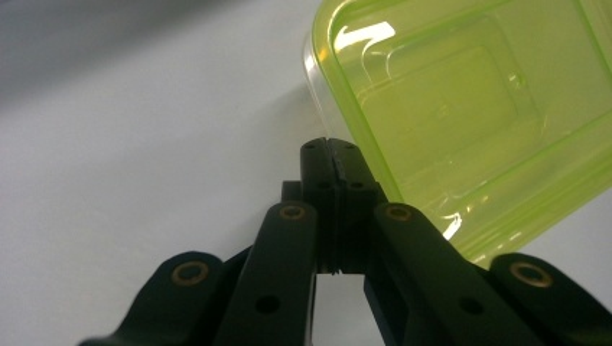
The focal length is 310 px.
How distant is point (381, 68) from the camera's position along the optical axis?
160 millimetres

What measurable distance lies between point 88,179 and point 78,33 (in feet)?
0.201

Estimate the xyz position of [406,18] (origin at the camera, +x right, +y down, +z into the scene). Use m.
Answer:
(0.053, -0.082, 0.164)

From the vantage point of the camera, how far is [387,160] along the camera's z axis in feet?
0.519

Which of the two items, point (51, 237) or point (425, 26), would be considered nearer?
point (51, 237)

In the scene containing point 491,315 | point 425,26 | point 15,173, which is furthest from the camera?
point 425,26

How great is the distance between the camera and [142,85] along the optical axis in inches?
5.26

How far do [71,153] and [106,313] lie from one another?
0.065 m

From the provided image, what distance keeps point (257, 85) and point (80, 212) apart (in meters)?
0.091

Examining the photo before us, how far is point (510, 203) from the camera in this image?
0.572ft

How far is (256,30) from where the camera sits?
0.148 metres

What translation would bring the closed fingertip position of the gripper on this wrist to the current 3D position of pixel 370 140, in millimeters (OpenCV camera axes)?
(26, -11, 44)

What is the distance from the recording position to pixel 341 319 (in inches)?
5.74

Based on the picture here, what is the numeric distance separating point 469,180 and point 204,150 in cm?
13.7

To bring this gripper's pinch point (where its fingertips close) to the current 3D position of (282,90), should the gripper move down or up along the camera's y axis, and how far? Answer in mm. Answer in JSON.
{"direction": "up", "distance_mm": 35}

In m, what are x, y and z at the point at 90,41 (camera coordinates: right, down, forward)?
(-0.091, -0.056, 0.130)

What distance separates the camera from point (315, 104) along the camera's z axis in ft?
0.486

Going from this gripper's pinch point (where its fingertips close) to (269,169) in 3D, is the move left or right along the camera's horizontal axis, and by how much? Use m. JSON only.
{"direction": "left", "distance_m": 0.022}

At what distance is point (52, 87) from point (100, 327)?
98mm

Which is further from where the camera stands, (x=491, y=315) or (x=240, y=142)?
(x=240, y=142)

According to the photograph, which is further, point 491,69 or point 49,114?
point 491,69

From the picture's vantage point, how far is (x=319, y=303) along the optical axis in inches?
5.65

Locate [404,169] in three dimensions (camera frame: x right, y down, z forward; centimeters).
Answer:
(5.1, -0.2, 16.1)

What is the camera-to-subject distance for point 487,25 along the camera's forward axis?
0.178m

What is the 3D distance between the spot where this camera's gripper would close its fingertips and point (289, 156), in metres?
0.041

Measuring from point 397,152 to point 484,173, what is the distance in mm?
53

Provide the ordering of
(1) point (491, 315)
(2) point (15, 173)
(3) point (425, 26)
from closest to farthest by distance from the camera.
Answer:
(1) point (491, 315) → (2) point (15, 173) → (3) point (425, 26)
